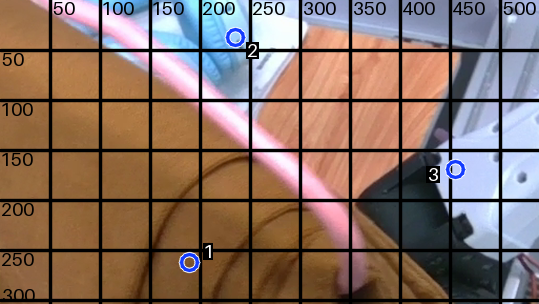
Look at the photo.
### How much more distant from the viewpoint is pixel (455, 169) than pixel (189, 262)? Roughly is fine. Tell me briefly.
Depth difference is 21 cm.

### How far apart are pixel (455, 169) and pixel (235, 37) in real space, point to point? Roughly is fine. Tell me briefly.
~28 cm

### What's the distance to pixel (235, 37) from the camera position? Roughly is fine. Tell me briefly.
Estimated at 60 cm.

